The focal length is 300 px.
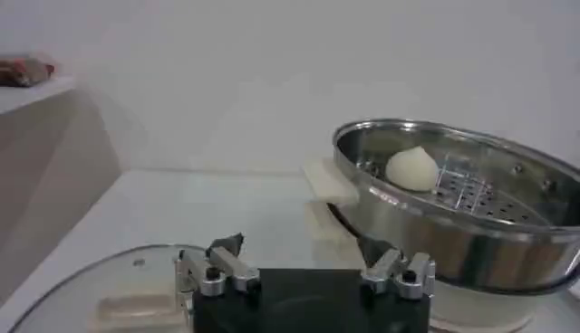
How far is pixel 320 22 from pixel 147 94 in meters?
0.40

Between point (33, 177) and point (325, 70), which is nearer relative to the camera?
point (325, 70)

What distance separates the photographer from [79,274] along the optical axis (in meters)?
0.44

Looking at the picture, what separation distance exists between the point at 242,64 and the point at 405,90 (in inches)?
14.41

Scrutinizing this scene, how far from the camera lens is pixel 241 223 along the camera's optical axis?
1.884ft

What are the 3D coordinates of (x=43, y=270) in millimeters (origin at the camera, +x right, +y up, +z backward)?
(-366, -154, -444)

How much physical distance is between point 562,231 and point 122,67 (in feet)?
2.42

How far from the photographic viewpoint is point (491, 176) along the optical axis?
1.482 ft

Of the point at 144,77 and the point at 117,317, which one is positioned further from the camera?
the point at 144,77

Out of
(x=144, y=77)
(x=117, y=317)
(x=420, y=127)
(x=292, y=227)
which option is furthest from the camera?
(x=144, y=77)

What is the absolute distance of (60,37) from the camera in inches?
23.52

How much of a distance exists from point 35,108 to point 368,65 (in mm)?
738

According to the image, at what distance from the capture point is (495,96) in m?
0.69

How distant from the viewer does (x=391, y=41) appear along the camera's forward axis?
622mm

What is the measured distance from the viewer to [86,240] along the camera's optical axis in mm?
506

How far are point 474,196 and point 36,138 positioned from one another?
905 mm

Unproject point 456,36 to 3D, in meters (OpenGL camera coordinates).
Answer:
(0.355, 0.275, -0.625)

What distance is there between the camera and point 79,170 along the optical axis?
73.4 cm

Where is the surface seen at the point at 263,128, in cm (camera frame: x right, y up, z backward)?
(-5.7, 9.1, -69.7)

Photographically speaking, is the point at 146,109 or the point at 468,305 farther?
the point at 146,109

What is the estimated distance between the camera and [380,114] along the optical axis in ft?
2.28

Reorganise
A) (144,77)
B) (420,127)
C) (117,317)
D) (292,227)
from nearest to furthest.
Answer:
1. (117,317)
2. (420,127)
3. (292,227)
4. (144,77)

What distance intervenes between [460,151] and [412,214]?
274mm
